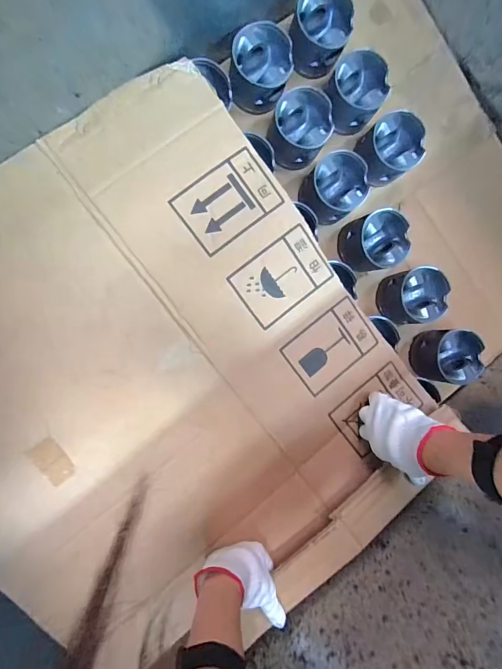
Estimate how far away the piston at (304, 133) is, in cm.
56.3
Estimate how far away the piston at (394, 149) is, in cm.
59.0
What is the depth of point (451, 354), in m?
0.586
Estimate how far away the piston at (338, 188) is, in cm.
58.0
